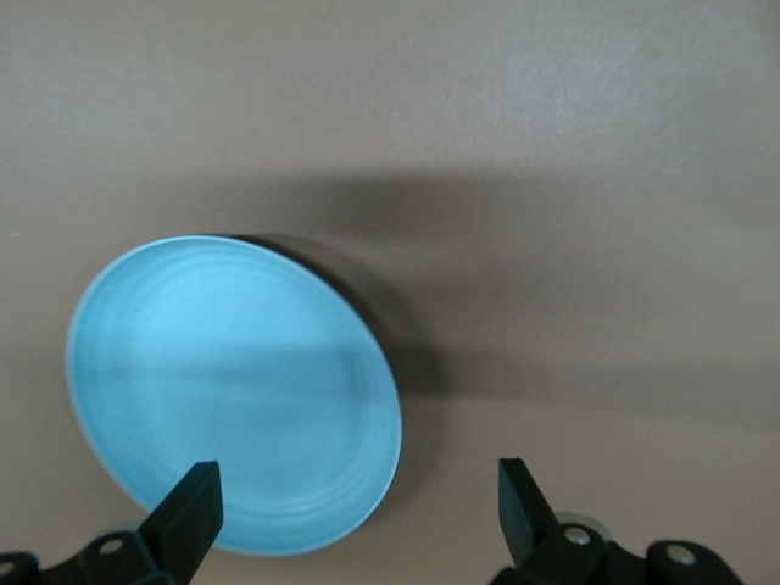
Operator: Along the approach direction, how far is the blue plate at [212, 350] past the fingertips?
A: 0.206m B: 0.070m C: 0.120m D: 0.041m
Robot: C: 0.120m
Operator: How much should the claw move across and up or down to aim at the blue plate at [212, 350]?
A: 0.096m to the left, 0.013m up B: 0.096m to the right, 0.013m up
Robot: A: 0.096m to the left, 0.013m up
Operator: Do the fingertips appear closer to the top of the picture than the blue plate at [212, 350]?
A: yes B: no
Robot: B: no
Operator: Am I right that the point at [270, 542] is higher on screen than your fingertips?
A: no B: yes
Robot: A: no
